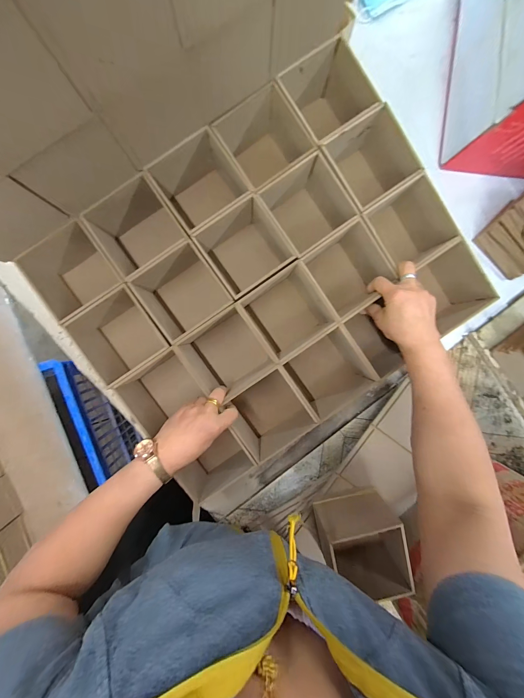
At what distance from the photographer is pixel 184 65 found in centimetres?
30.1

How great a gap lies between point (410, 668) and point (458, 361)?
0.477m

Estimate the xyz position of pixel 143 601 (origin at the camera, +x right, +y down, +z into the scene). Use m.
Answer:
(-0.088, 0.188, 0.209)

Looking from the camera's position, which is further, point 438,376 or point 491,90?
point 491,90

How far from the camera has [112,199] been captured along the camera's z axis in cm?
41.2

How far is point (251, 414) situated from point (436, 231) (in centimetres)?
44.3

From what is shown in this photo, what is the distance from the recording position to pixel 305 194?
0.510m

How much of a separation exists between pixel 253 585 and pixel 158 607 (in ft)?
0.243

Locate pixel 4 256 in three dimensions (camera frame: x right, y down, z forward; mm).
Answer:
(-345, -124, 377)

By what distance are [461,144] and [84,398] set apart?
1067 mm

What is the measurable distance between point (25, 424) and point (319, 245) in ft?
3.022

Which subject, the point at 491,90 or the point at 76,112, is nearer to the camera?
the point at 76,112

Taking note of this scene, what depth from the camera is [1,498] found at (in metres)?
0.722

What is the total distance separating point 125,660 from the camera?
6.69 inches

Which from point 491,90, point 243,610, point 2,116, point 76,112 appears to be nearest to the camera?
point 243,610

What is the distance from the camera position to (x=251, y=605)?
8.52 inches

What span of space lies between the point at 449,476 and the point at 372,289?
0.266m

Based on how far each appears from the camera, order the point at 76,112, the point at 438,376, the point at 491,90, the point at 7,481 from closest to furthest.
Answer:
the point at 76,112, the point at 438,376, the point at 491,90, the point at 7,481

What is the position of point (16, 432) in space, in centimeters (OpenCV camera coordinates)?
(-68.7, 23.4, 78.6)

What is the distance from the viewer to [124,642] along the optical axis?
0.180 metres

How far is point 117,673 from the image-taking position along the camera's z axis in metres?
0.164

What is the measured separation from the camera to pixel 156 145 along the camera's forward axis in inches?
14.80

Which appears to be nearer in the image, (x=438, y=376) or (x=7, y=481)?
(x=438, y=376)
